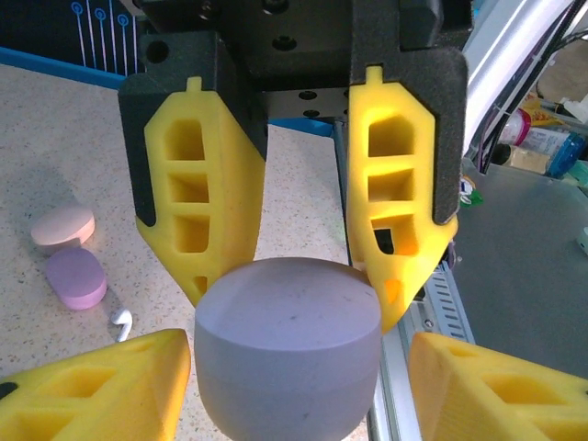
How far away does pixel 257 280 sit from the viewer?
0.082 metres

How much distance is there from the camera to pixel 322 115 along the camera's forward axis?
5.46 inches

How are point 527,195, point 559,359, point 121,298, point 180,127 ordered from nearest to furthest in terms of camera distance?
point 180,127
point 121,298
point 559,359
point 527,195

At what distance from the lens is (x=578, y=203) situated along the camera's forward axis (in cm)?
69.7

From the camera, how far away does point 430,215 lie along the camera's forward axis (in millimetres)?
84

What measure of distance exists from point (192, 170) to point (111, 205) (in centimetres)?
37.3

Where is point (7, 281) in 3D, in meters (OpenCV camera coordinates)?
(-0.257, 0.055, 0.318)

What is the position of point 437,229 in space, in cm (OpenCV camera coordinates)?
(3.4, 0.2, 8.5)

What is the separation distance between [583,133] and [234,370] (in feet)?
3.052

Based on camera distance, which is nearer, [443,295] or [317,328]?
[317,328]

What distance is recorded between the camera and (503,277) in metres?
0.484

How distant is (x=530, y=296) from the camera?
46.9cm

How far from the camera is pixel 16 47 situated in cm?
63.4

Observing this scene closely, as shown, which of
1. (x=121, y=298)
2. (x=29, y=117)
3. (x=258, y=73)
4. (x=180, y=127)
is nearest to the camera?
(x=180, y=127)

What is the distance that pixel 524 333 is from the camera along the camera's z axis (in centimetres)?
41.9

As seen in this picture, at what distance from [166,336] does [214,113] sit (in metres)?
0.054

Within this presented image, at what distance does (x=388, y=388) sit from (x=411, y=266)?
0.942 feet

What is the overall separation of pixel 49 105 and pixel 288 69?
0.565 m

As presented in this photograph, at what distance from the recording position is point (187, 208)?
0.299ft

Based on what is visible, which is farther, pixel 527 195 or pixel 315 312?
pixel 527 195

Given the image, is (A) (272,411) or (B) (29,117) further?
(B) (29,117)

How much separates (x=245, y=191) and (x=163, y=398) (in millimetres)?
57

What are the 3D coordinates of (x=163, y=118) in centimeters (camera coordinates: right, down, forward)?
(-3.2, -2.5, 8.6)
